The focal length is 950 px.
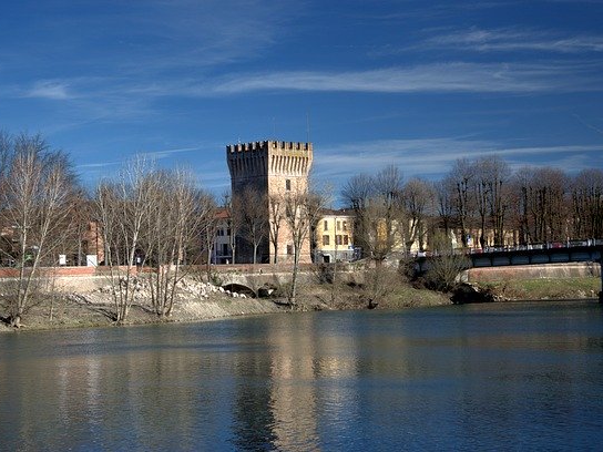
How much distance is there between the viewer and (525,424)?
1178 inches

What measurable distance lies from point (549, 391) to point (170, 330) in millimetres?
37942

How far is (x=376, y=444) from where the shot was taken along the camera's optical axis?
27.7 m

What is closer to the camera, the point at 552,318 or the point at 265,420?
the point at 265,420

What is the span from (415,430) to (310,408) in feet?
16.7

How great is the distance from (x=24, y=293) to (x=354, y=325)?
24.9m

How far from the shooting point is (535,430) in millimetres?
29051

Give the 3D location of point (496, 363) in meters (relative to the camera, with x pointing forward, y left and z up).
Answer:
(45.23, -9.21, -6.53)

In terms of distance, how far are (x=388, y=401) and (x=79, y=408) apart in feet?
36.8

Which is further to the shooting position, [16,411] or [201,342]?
[201,342]

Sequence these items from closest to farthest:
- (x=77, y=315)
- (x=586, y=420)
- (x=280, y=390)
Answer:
(x=586, y=420), (x=280, y=390), (x=77, y=315)

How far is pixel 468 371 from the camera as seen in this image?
139ft

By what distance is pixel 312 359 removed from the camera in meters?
48.4

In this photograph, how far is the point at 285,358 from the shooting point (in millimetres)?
49087

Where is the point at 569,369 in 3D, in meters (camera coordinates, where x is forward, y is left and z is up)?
(42.62, -11.93, -6.40)

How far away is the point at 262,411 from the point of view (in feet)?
109

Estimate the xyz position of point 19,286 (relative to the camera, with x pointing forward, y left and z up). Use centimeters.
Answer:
(6741, 2008, -430)

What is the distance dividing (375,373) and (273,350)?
1201cm

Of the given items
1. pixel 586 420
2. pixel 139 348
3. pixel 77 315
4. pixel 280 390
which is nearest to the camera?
pixel 586 420

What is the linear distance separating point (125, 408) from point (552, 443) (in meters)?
15.2

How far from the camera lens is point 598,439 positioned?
27795 millimetres

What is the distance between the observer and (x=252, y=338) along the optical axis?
6170 centimetres
